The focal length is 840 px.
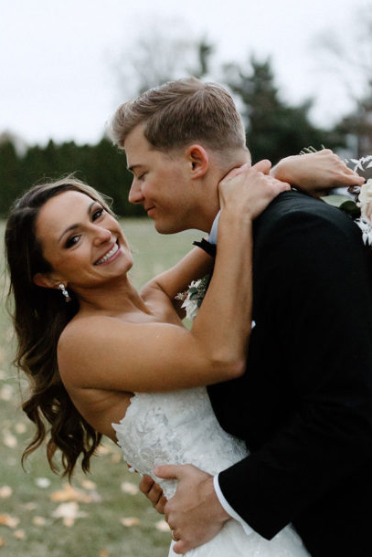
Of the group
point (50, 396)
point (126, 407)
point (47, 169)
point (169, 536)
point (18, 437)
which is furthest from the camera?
point (47, 169)

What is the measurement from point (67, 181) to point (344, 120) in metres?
45.9

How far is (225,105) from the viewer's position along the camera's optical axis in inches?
97.0

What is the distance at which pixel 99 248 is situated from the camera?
9.09 ft

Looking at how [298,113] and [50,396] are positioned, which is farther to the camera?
[298,113]

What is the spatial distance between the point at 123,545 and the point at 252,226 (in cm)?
401

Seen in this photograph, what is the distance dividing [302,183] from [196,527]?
3.48ft

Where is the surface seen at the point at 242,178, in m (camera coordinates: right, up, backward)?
(0.16, 0.28, -2.35)

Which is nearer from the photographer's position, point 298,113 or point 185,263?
point 185,263

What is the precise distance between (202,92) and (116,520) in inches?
173

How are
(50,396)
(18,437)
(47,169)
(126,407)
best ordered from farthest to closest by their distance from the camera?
(47,169), (18,437), (50,396), (126,407)

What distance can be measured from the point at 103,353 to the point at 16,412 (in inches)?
259

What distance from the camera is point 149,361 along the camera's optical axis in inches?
94.7

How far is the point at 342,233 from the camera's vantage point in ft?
6.83

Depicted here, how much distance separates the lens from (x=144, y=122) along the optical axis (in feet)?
8.11

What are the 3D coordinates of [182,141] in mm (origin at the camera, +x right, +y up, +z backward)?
(-10, 399, -2434)

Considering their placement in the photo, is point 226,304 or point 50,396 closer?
point 226,304

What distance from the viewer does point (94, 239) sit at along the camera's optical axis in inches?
109

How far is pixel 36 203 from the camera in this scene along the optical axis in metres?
2.83

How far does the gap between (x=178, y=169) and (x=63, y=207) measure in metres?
0.50

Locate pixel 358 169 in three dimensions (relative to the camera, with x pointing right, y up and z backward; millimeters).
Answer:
(558, 353, -2685)

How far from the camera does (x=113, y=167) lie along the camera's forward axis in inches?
1487

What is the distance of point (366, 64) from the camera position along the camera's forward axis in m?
46.9
